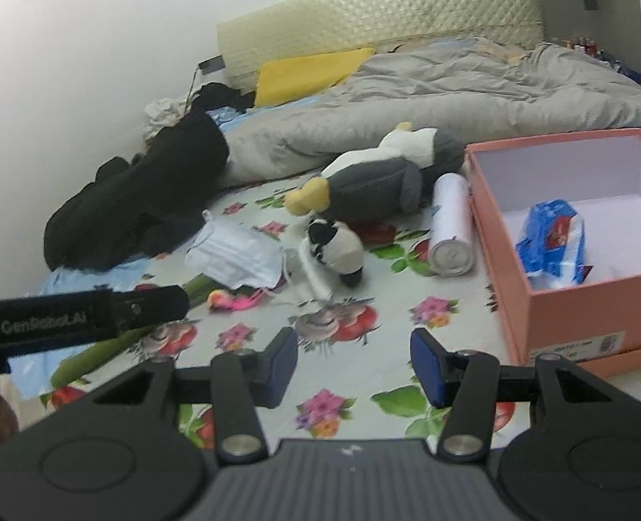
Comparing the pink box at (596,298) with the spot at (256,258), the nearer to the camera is the pink box at (596,298).
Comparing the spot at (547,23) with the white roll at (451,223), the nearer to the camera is the white roll at (451,223).
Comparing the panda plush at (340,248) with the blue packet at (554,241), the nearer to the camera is the blue packet.
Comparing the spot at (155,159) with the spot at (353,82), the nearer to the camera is the spot at (155,159).
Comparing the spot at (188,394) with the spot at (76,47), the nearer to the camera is the spot at (188,394).
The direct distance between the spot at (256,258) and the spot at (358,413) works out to 0.294 meters.
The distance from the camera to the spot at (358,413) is 0.340 meters.
